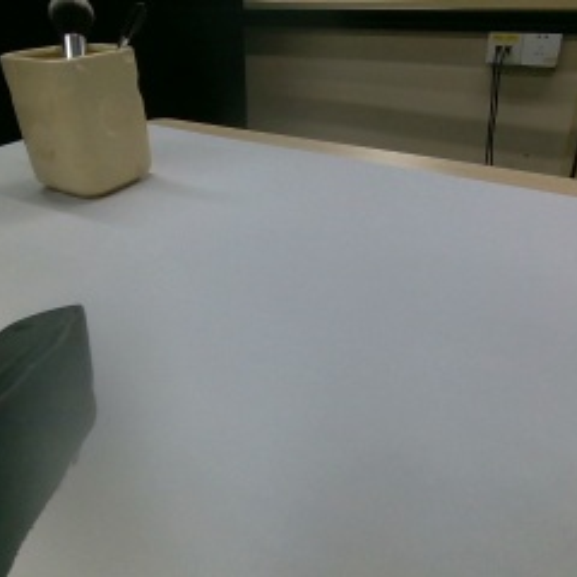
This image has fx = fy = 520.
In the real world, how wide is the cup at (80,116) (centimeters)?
9.4 cm
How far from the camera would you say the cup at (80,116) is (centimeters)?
39.5 cm from the camera.
